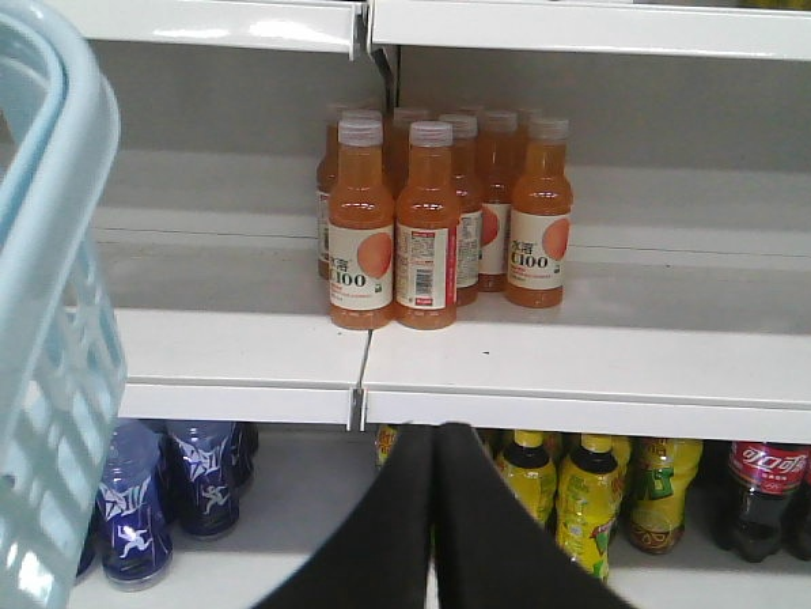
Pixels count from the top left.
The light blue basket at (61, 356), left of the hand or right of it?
left

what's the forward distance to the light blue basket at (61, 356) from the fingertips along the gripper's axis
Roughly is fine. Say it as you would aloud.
ten centimetres

